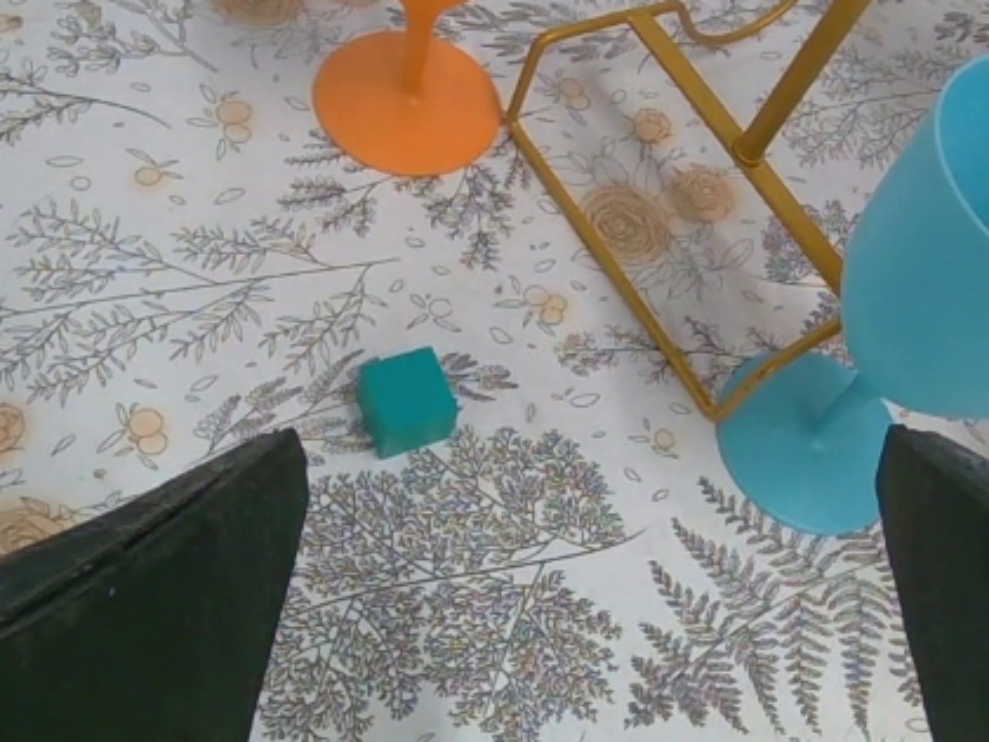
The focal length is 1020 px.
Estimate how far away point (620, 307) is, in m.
0.39
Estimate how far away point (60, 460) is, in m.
0.31
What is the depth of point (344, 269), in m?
0.37
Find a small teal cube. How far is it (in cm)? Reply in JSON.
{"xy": [406, 396], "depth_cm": 32.6}
